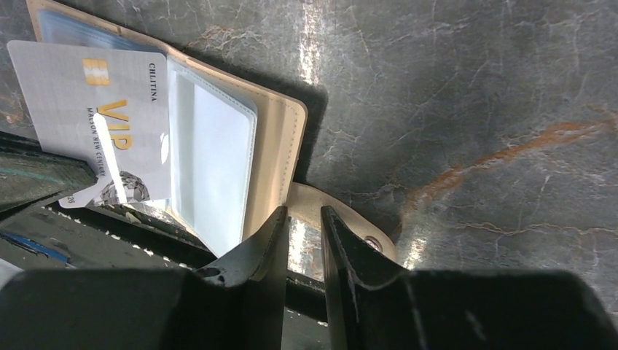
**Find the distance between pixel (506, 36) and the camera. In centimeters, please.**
9.5 centimeters.

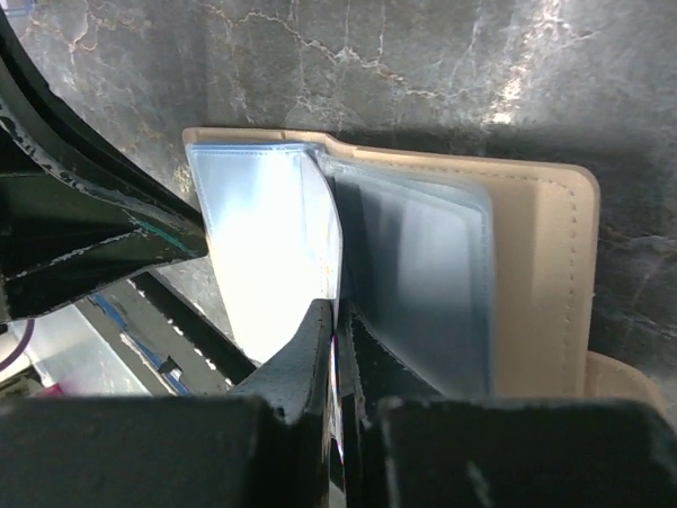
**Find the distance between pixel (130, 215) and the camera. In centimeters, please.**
17.9 centimeters.

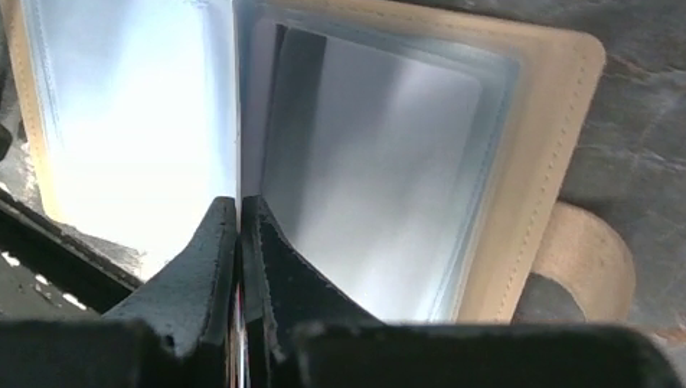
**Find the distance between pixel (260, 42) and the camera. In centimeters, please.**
15.6 centimeters.

